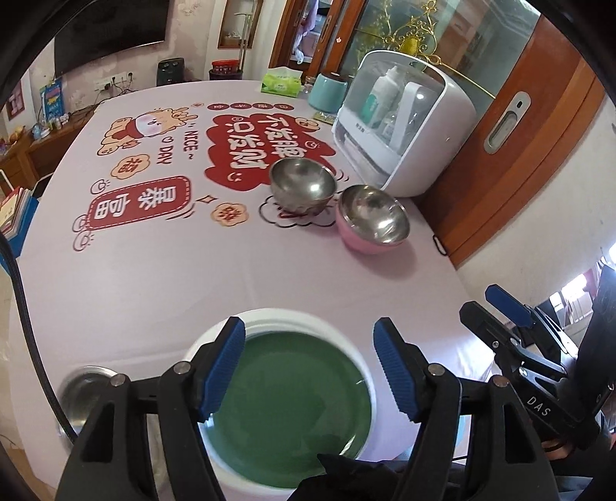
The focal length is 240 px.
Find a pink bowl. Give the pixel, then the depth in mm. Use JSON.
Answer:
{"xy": [371, 219], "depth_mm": 370}

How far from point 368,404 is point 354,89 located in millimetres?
583

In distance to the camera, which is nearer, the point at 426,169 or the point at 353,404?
the point at 353,404

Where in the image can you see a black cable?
(31, 343)

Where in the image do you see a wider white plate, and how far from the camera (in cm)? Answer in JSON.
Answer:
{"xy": [269, 313], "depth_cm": 26.6}

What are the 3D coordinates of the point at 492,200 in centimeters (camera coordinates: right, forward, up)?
(34.5, 33.0, 11.4)

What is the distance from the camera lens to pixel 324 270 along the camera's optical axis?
1.115 ft

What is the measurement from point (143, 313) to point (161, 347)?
49 millimetres

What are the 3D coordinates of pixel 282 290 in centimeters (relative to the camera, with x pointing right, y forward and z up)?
(-3.3, 30.7, -3.8)

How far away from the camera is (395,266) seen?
383mm

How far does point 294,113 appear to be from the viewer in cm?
60.3

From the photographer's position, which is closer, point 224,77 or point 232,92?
point 232,92

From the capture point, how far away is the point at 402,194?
46.3cm

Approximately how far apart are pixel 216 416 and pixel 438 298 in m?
0.382

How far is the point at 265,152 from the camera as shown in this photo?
458 mm

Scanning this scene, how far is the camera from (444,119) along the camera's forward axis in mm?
290

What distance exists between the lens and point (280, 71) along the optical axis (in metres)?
0.615

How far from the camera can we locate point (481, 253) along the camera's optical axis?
14.76 inches

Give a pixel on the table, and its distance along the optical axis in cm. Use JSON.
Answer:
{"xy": [161, 277], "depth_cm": 26.9}

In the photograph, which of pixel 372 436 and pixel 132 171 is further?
pixel 132 171

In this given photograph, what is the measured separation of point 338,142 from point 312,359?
0.495m
